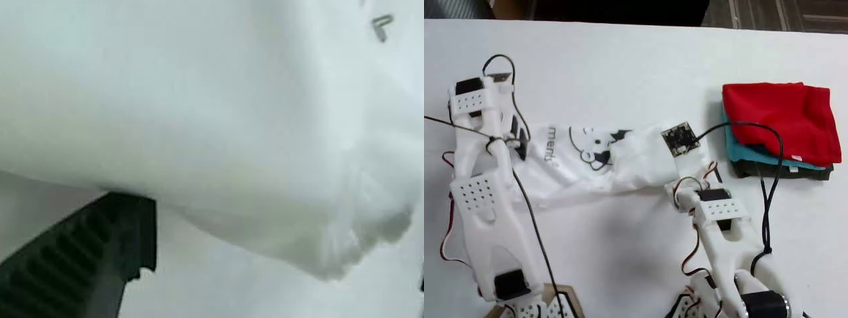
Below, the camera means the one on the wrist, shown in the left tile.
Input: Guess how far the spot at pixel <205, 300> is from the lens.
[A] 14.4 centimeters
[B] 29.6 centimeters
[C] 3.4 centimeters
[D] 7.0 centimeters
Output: [A]
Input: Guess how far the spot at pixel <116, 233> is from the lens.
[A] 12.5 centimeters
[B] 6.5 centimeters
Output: [A]
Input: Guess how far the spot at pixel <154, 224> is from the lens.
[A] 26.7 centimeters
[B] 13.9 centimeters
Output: [B]
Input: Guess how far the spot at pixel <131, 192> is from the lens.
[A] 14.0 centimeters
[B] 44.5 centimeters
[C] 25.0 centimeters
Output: [A]
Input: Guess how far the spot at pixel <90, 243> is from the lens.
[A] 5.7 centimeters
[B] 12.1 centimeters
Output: [B]
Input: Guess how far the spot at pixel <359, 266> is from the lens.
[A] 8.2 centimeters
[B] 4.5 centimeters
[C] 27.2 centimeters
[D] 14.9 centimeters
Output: [D]
